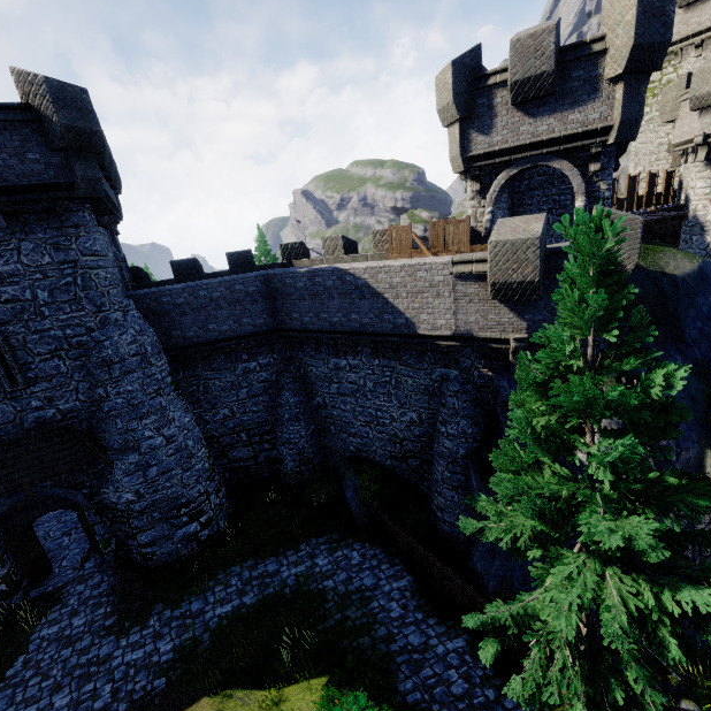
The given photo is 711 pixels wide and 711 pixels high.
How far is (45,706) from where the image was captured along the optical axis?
10620 mm

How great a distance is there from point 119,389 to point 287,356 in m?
7.06

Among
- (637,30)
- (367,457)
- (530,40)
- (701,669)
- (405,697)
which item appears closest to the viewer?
(405,697)

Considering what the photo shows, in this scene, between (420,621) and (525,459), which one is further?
(420,621)

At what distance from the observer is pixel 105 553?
49.3 ft

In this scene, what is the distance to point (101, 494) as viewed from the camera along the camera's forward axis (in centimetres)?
1449

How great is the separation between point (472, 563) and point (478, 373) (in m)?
6.77

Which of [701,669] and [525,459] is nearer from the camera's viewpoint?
[525,459]

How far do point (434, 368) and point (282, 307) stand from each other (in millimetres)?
7219

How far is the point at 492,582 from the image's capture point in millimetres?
12332

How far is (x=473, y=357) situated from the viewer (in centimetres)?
1313

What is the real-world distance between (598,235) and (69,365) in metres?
16.0

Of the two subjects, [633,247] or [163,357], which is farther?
[163,357]

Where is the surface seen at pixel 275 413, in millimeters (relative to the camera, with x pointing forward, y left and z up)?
(18791, 4088, -2977)

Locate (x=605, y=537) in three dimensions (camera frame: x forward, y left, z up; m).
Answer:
(6.10, -4.13, -3.01)

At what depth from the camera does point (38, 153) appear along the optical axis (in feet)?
36.4

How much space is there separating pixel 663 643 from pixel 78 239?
709 inches

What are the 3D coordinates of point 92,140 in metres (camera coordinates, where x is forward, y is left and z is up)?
(11.77, 8.44, 6.88)

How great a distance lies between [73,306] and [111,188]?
8977 millimetres

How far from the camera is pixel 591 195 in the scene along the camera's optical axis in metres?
13.1

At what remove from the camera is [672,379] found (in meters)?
6.22

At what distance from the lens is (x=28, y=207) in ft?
38.1

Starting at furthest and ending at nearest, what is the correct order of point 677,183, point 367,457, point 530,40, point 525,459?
point 677,183, point 367,457, point 530,40, point 525,459
